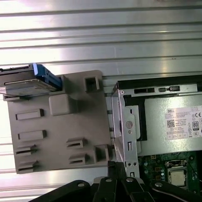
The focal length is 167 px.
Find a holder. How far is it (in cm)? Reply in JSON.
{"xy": [60, 126], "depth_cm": 37.0}
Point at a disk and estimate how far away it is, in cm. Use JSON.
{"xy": [22, 82], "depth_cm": 23.1}
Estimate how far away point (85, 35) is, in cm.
38.6
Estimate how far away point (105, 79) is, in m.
0.384
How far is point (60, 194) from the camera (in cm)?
9.2
